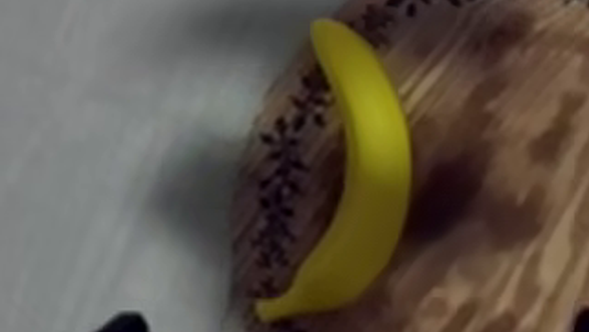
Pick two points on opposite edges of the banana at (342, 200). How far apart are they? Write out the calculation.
Physical size ≈ 12.9 cm
Edges: (321, 310), (372, 49)
Apparent size = √((372 - 321)² + (310 - 49)²) = 266 px
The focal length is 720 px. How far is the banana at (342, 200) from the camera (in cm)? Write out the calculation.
Distance = focal length × physical size / apparent size = 720 × 12.9 / 266 = 34.9 cm
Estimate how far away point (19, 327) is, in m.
0.379
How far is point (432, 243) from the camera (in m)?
0.365
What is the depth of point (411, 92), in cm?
36.7
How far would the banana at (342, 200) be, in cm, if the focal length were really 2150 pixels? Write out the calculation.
Distance = focal length × physical size / apparent size = 2150 × 12.9 / 266 = 104.3 cm
